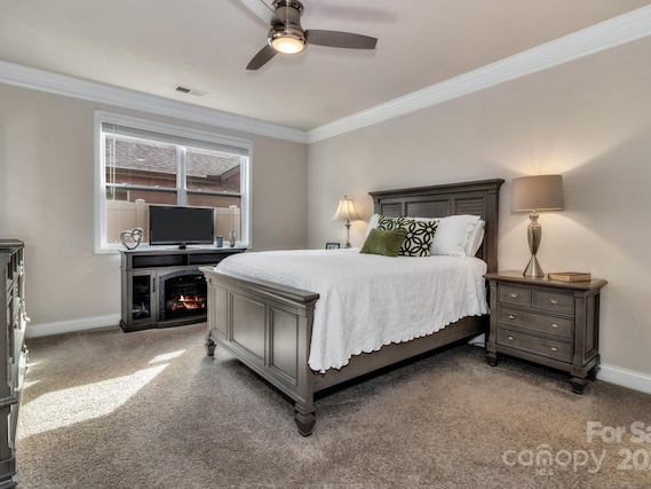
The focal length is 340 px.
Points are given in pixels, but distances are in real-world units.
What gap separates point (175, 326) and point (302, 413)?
8.77 ft

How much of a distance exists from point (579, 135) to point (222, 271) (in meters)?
3.11

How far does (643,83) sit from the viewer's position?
2.36m

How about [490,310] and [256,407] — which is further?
[490,310]

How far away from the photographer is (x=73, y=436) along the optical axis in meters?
1.92

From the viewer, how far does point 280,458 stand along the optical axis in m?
1.72

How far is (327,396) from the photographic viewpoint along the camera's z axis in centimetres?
234

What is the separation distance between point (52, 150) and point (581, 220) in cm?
503

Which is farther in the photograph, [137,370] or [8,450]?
[137,370]

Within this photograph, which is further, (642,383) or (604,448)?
(642,383)

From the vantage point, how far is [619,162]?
8.09 feet

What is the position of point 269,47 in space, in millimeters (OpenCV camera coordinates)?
(-364, -1291, 2260)

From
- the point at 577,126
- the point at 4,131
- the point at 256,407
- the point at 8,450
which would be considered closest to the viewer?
the point at 8,450

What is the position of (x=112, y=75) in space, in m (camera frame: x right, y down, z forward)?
(-2.13, -1.70, 3.53)

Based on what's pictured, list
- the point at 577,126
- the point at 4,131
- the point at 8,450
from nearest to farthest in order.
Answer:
the point at 8,450 < the point at 577,126 < the point at 4,131

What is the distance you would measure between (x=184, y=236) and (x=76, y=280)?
1193mm

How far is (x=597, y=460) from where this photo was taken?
5.45 feet

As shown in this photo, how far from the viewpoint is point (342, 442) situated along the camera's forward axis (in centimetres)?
183

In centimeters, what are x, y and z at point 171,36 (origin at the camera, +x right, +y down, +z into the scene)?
(-123, -166, 278)

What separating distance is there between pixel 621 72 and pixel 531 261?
153 centimetres

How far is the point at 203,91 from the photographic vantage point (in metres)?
3.90

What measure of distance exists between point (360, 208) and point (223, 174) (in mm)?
2026

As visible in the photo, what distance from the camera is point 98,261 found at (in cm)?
396
